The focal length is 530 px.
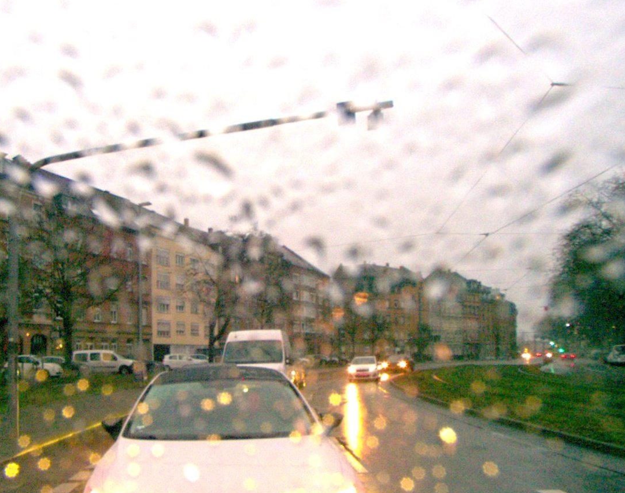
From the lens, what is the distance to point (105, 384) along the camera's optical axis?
81.5ft

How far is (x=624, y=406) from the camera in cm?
1493

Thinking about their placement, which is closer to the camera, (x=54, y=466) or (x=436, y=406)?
(x=54, y=466)

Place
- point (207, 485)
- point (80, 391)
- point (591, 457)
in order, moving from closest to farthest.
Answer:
point (207, 485) < point (591, 457) < point (80, 391)

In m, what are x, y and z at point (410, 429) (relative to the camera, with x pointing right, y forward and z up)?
(2.01, 11.16, -3.84)

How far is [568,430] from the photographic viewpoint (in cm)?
1033

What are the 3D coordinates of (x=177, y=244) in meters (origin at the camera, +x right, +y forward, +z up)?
(-16.18, 61.55, 0.43)

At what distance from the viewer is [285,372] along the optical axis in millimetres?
14977

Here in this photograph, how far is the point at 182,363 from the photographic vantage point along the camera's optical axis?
1602 inches

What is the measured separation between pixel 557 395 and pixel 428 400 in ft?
15.4

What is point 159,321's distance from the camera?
5675 centimetres

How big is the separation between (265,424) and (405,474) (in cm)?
322

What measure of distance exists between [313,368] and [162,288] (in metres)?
19.9

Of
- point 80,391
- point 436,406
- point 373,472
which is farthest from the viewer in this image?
point 80,391

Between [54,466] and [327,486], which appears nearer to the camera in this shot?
[327,486]

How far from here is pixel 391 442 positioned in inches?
380

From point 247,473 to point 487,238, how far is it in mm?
19731

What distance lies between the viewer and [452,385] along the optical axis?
2374 cm

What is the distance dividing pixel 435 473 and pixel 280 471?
4505mm

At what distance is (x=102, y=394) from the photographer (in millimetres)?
19189

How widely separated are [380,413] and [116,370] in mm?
24173

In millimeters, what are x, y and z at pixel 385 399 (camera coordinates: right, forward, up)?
(2392, 18084, -5186)
